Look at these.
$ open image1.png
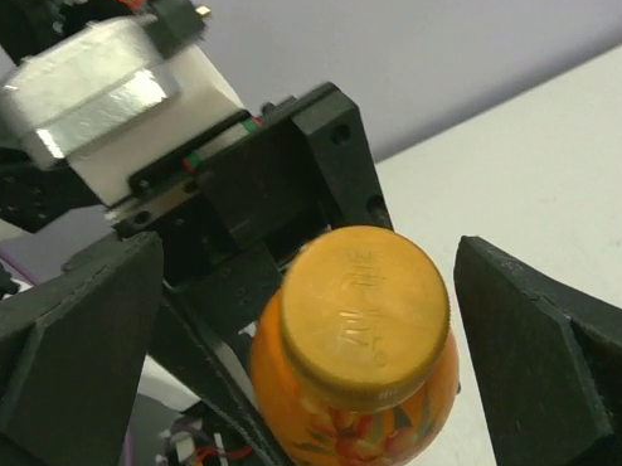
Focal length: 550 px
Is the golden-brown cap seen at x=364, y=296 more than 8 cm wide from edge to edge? no
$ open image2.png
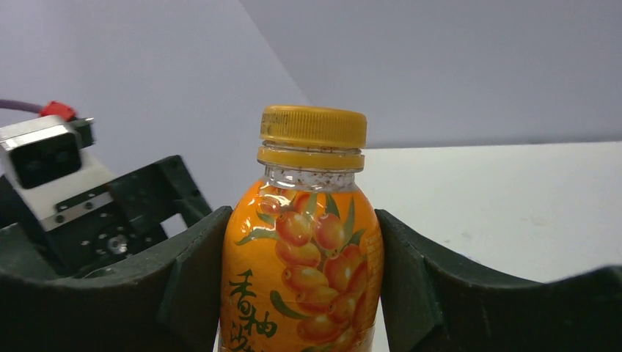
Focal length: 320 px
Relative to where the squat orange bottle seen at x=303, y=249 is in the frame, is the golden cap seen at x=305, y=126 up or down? up
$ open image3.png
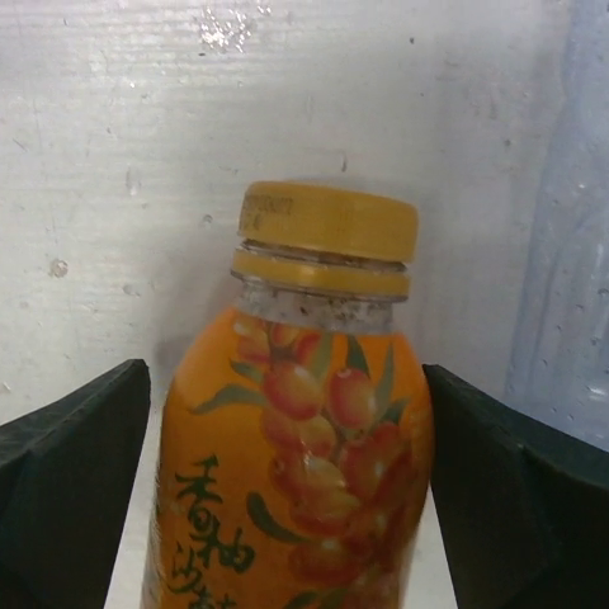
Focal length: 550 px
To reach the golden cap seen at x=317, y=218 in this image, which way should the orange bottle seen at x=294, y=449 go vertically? up
